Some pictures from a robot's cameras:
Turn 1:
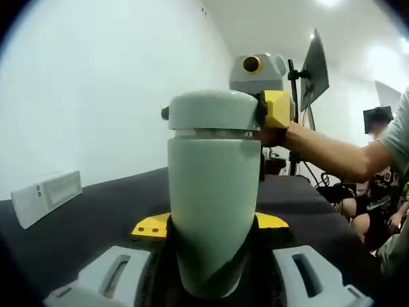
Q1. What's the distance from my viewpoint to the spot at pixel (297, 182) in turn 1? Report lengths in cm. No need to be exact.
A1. ~47 cm

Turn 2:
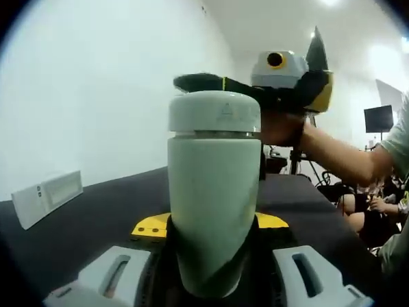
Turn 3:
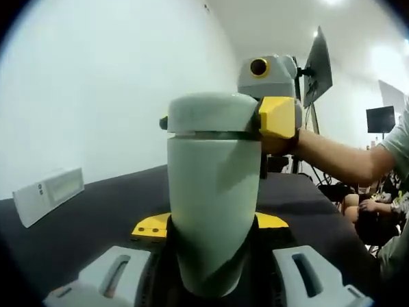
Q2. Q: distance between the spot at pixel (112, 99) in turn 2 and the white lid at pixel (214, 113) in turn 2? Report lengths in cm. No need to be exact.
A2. ~52 cm

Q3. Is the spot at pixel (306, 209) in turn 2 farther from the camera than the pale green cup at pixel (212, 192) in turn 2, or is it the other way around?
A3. The spot at pixel (306, 209) in turn 2

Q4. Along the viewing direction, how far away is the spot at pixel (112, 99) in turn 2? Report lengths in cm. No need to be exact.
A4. ~42 cm

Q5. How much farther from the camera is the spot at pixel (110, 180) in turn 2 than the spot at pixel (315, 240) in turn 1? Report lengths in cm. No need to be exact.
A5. 30 cm

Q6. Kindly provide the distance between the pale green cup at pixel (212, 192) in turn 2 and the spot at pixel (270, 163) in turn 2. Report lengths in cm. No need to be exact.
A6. ~115 cm

